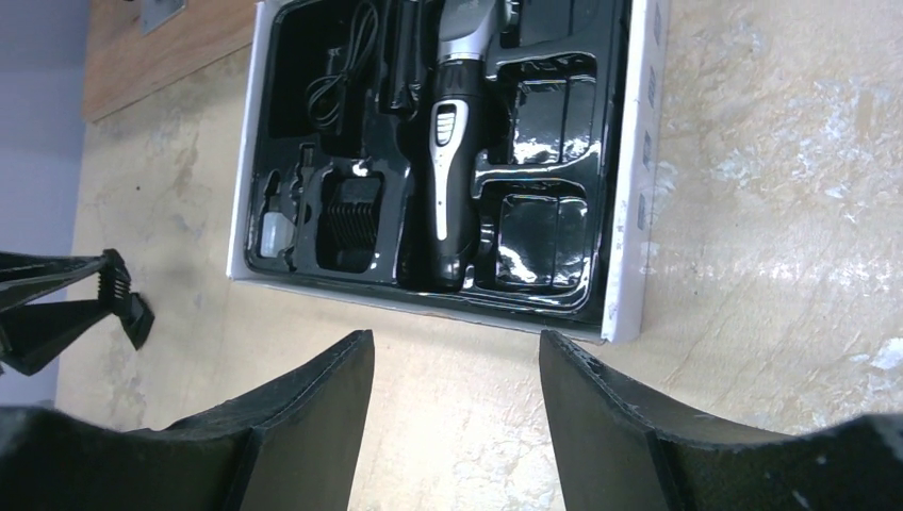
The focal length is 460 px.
- What about the black-and-silver clipper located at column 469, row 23, within 300 mm of the jaw tips?
- yes
